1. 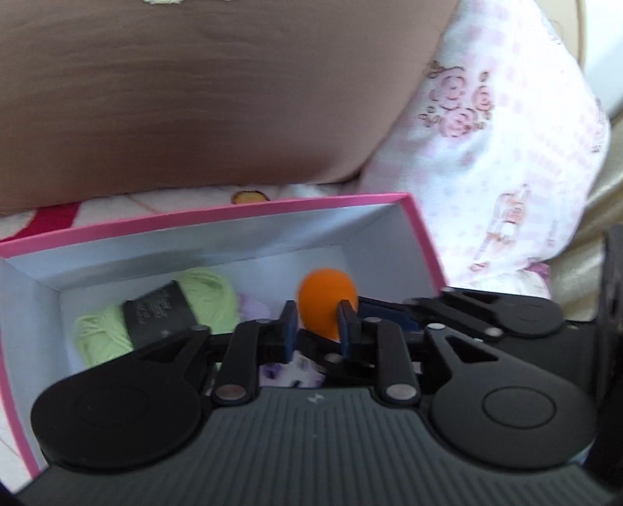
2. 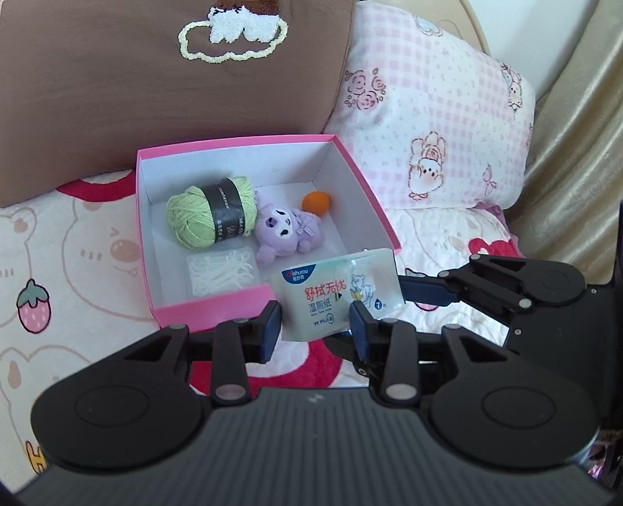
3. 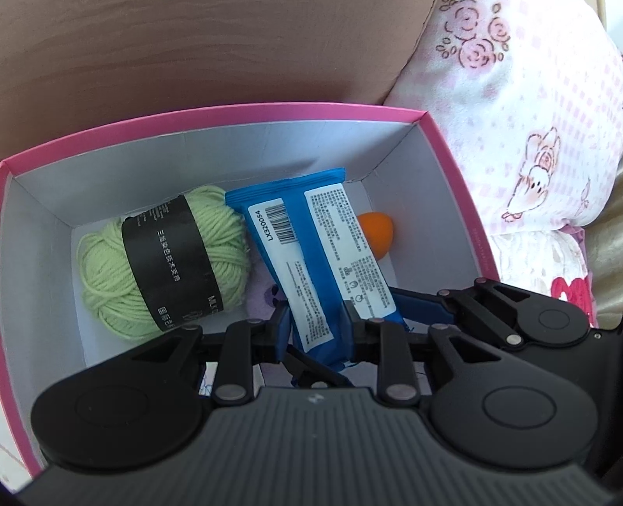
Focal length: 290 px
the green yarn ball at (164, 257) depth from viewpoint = 13.6 cm
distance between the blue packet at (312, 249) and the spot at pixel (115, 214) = 16.0 cm
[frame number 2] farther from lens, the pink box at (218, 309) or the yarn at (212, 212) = the yarn
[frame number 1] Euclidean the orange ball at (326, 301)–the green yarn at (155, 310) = 9.7 cm
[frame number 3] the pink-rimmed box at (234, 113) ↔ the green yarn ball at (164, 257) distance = 8.4 cm
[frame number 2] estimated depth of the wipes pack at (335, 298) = 15.6 cm
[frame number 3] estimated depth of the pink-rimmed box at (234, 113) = 14.0 cm
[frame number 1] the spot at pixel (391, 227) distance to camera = 22.9 cm
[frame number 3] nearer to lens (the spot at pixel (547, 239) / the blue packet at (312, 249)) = the blue packet at (312, 249)
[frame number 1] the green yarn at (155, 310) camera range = 14.4 cm
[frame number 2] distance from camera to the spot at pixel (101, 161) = 34.3 cm
